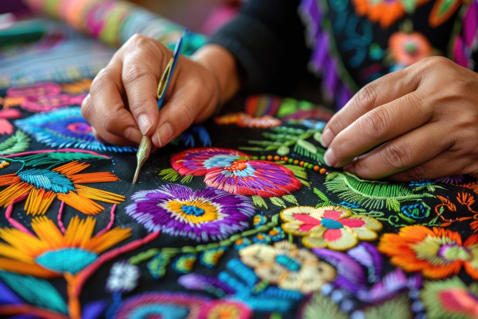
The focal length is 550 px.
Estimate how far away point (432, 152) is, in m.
0.371
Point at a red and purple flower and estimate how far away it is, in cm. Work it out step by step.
Position in the image: (236, 172)
Edge pixels: (172, 157), (300, 186)
Apparent size = √((300 − 172)² + (186 − 157)²) = 131 px
Actual size ≈ 9.5 cm
Distance = focal length × actual size ÷ apparent size = 550 × 9.5 ÷ 131 = 39.9 cm
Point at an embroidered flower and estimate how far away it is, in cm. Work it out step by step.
Position in the image: (191, 211)
Edge pixels: (126, 207), (251, 215)
Apparent size = √((251 − 126)² + (215 − 207)²) = 125 px
Actual size ≈ 8.0 cm
Distance = focal length × actual size ÷ apparent size = 550 × 8.0 ÷ 125 = 35.2 cm
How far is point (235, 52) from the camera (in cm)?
55.7
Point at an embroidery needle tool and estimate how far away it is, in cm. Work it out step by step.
Position in the image: (160, 96)
Edge pixels: (133, 182), (184, 28)
Apparent size = √((184 − 133)² + (182 − 28)²) = 162 px
Actual size ≈ 12.1 cm
Distance = focal length × actual size ÷ apparent size = 550 × 12.1 ÷ 162 = 41.1 cm
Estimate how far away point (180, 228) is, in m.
0.338
